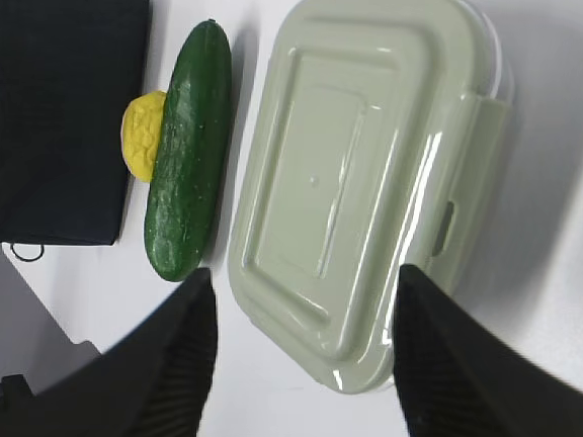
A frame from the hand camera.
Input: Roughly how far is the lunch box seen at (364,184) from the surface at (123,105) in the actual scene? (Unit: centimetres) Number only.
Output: 32.4
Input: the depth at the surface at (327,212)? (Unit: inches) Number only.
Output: 7.1
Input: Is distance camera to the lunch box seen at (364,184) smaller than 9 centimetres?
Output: no
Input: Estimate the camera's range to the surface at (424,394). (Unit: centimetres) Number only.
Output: 9.7
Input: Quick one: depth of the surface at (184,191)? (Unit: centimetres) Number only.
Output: 32.0
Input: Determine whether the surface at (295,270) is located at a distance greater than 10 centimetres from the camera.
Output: yes
